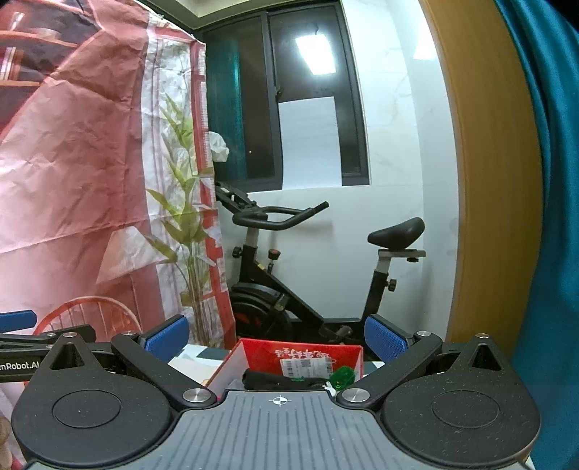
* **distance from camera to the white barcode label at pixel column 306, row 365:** 0.633 m.
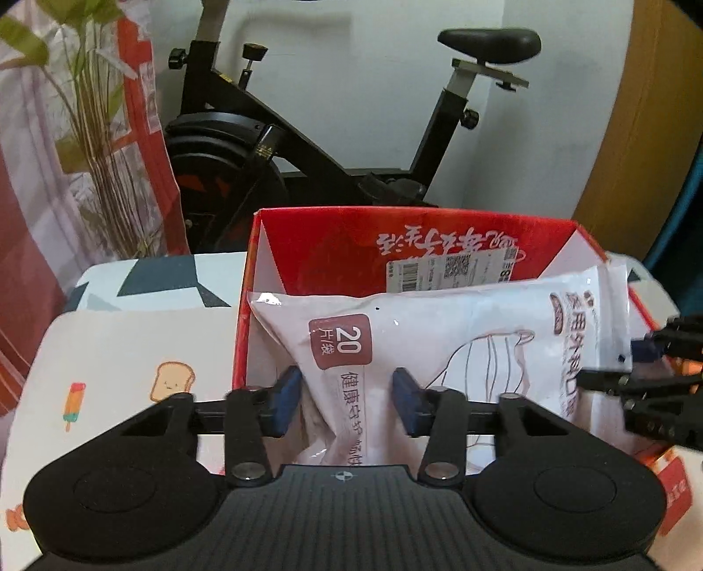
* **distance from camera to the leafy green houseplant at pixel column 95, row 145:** 0.335 m.
